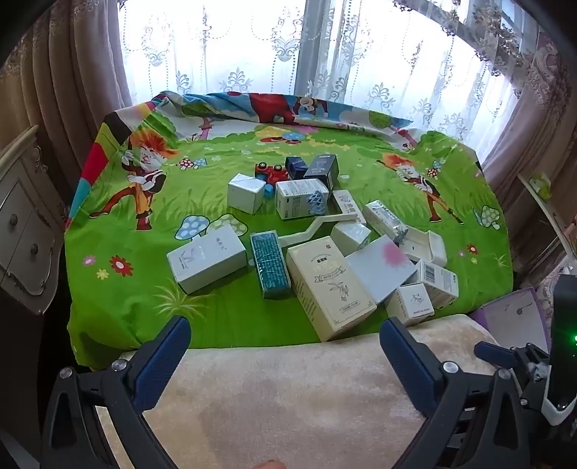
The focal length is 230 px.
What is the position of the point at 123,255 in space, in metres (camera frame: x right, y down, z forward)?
(-0.221, 0.024, 0.245)

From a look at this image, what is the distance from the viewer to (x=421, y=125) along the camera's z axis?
58.4cm

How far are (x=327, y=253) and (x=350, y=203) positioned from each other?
0.466 ft

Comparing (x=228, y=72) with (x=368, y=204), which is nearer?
(x=368, y=204)

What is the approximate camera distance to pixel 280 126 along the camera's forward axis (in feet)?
1.840

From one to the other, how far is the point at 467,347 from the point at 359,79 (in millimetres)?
767

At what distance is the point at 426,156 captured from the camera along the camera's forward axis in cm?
52.3

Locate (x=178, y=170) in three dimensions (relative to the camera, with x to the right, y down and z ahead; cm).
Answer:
(-21.3, -12.9, 39.3)

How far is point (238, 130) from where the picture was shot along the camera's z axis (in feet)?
1.722

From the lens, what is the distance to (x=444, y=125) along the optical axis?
2.444 ft

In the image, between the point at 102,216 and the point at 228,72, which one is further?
the point at 228,72

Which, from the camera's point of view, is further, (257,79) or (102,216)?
(257,79)

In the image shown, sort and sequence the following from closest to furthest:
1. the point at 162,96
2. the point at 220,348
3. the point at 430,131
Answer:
the point at 220,348 → the point at 162,96 → the point at 430,131

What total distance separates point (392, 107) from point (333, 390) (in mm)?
832

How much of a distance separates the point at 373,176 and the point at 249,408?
454 millimetres

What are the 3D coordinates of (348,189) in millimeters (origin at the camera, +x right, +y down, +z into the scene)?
(107, -81, 397)

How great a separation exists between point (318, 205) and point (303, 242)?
55mm

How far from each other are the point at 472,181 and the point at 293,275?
52.1 cm

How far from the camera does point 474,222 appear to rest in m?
0.390

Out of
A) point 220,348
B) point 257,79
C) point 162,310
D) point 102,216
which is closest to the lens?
point 220,348

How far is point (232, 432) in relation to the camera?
0.094 m

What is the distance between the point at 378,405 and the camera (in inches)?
4.36

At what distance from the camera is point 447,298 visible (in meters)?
0.236
